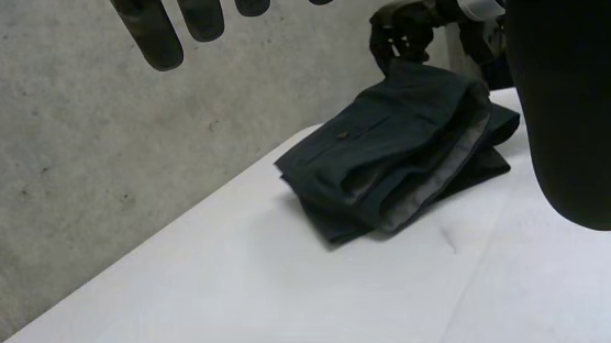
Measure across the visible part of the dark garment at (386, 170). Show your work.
Actual span ≈ 23.2 cm
Edge pixels: (319, 228), (482, 88)
Span in the image = sqrt((482 - 319)^2 + (228 - 88)^2) = 215 px
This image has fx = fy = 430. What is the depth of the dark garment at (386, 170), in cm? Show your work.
Distance = focal length * actual span / span in the image = 430 * 23.2 / 215 = 46.4 cm
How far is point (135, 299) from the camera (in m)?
0.504
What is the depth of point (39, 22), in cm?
59.8
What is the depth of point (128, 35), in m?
0.695
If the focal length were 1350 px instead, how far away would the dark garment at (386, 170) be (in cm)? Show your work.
Distance = focal length * actual span / span in the image = 1350 * 23.2 / 215 = 145.7 cm
